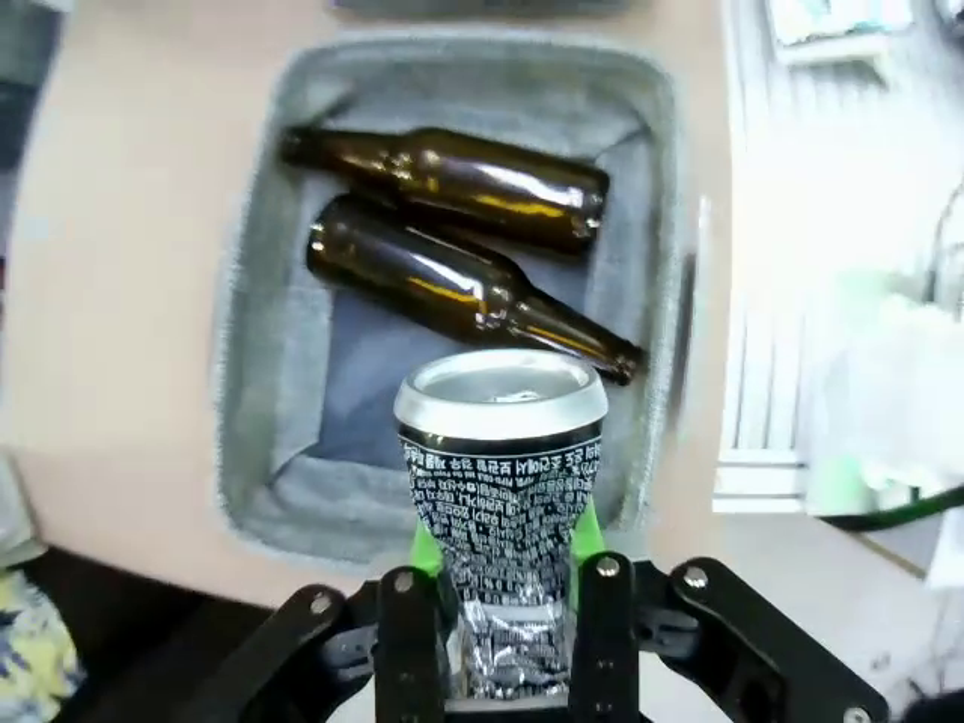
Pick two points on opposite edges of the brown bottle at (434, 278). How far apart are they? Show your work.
Physical size: about 20.3 cm
Edges: (313, 229), (639, 362)
Apparent size = sqrt((639 - 313)^2 + (362 - 229)^2) = 352 px
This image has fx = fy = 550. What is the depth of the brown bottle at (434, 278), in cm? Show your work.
Depth = focal length * physical size / apparent size = 550 * 20.3 / 352 = 31.7 cm
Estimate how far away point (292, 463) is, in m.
0.330
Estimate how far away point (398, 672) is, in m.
0.085
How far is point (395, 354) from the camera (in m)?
0.337
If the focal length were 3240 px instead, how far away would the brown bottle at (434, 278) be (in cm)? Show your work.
Depth = focal length * physical size / apparent size = 3240 * 20.3 / 352 = 186.9 cm
